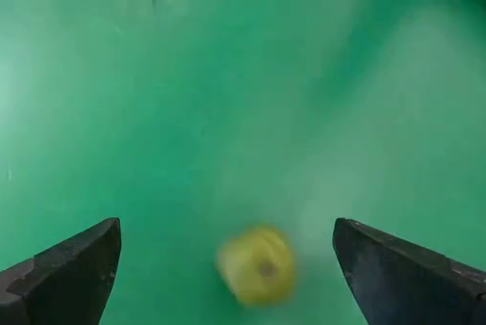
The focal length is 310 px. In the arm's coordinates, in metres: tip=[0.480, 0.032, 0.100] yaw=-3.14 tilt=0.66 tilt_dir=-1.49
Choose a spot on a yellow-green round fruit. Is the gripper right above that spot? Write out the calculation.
Yellow-green round fruit: at (257, 266)
Where the gripper would land: (227, 249)
Error right in the picture ~ 0.016 m
Error up in the picture ~ -0.010 m
Picture right, in the arm's axes = (cos(yaw), sin(yaw)) = (cos(-3.14), sin(-3.14)) = (-1.000, -0.002)
Picture up, in the arm's axes = (-sin(yaw), cos(yaw)) = (0.002, -1.000)
Move = error right * picture right + error up * picture up = 0.016 * (-1.000, -0.002) + (-0.010) * (0.002, -1.000) = (-0.016, 0.010) m
New position = tip + move = (0.480, 0.032) + (-0.016, 0.010) = (0.464, 0.042) m
Length of the move = sqrt((-0.016)**2 + 0.010**2) = 0.019 m
Lined up (within 0.02 m)? 0.019 < 0.02, so yes
